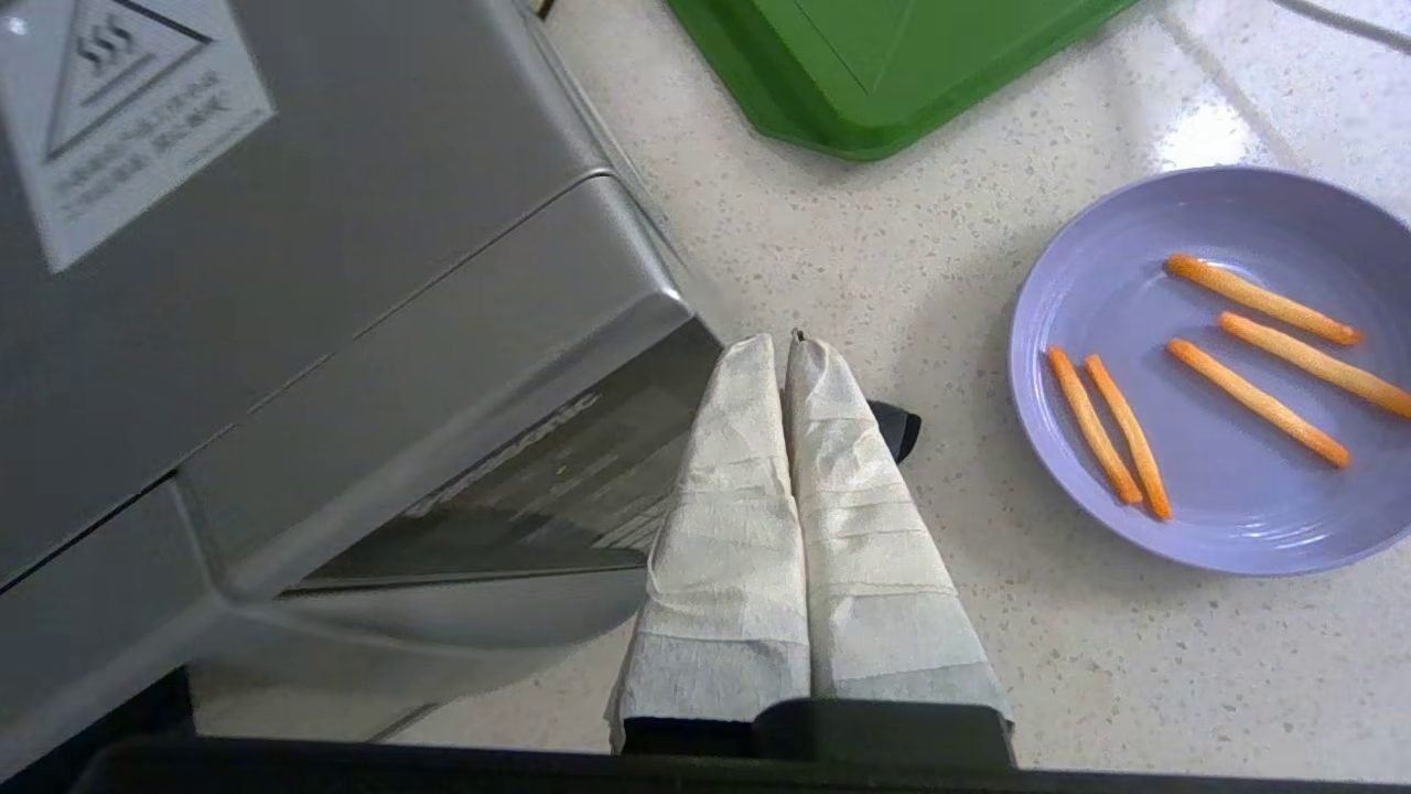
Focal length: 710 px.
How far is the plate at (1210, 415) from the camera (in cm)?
35.6
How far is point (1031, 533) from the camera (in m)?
0.36
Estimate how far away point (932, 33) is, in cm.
41.2
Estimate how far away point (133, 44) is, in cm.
16.8
